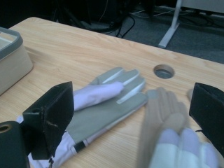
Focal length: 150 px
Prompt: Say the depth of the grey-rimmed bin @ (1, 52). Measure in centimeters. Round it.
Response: 30

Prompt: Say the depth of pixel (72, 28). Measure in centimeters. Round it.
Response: 52

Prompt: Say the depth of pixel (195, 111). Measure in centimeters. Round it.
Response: 9

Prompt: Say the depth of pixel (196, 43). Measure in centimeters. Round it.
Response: 140

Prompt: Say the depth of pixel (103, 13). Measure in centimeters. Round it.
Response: 153

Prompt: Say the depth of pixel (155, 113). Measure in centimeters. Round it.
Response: 28

